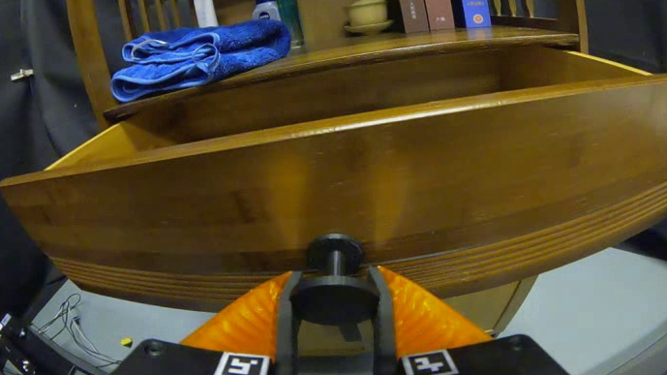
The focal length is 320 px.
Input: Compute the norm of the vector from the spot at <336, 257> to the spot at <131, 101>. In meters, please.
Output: 0.309 m
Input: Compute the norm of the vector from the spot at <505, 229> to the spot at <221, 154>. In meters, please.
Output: 0.143 m
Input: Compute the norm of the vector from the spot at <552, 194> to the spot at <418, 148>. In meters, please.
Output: 0.082 m
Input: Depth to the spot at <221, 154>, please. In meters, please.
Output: 0.127 m
